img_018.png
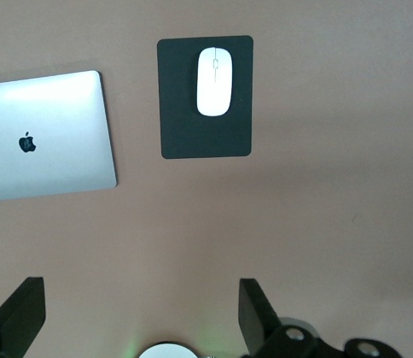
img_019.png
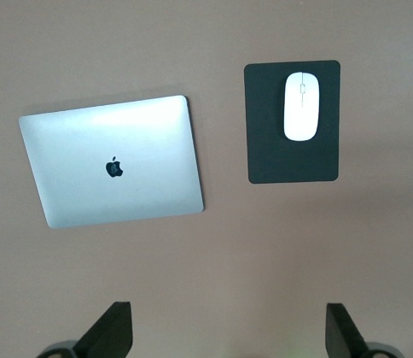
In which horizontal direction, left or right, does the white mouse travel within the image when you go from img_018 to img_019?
Right.
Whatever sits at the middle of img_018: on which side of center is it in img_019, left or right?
Right.
